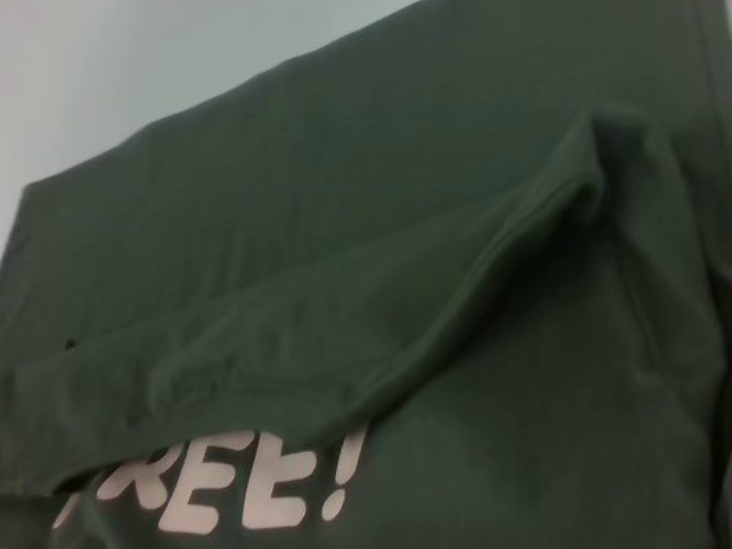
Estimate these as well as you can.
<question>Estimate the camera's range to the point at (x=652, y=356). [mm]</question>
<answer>About 305 mm</answer>
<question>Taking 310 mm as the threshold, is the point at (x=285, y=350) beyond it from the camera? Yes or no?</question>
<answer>Yes</answer>
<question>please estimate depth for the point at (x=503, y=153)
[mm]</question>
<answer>About 408 mm</answer>
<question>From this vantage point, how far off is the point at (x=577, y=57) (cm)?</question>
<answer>About 41.9 cm</answer>
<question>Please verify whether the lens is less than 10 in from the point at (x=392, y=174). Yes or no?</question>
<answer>No</answer>
